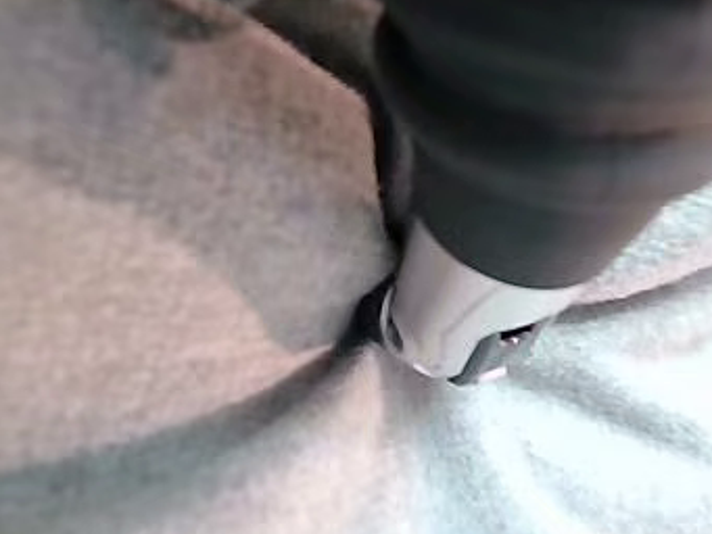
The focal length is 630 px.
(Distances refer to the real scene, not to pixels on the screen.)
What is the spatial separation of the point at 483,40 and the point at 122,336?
0.058 meters

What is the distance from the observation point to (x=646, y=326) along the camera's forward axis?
0.395 feet

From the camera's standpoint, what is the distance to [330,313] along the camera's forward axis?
0.100 metres

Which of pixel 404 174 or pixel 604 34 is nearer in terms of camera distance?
pixel 604 34

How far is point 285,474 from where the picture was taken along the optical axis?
96mm

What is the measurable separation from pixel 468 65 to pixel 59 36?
5.1 centimetres

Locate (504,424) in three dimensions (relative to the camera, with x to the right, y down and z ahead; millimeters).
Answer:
(26, 28, 115)

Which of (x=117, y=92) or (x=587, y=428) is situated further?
(x=587, y=428)

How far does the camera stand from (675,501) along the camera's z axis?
0.119 metres

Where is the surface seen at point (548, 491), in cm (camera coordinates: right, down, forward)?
(3.4, 3.9, 11.4)

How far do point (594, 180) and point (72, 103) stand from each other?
0.061 m

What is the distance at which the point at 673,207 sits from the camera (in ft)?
0.344

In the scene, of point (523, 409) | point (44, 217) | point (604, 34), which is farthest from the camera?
point (523, 409)

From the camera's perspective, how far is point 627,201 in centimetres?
6.5

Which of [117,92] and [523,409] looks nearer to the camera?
[117,92]

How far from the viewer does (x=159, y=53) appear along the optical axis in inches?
3.18

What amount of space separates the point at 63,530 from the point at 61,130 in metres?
0.050

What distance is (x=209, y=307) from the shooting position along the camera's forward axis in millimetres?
89

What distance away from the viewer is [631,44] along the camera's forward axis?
5.1 cm

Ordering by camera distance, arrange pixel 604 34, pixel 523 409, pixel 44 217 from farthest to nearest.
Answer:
1. pixel 523 409
2. pixel 44 217
3. pixel 604 34

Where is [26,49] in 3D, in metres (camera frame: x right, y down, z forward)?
(-0.039, -0.026, 0.074)

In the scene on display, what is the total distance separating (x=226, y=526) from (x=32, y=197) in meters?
0.052
